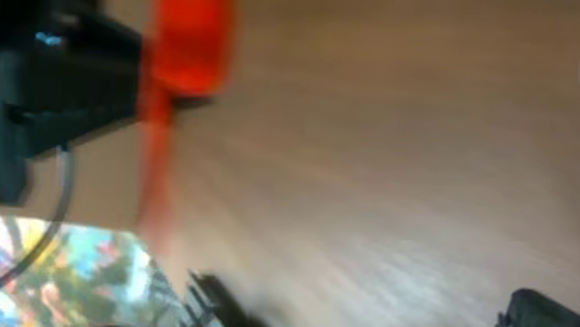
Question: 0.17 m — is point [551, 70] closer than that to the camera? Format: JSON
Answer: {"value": false}

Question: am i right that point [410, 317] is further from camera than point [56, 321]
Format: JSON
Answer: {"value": false}

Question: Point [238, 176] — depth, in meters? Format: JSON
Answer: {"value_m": 0.560}

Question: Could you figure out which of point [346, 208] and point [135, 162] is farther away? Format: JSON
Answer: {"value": "point [135, 162]"}

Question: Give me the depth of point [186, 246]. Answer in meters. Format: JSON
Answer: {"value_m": 0.664}

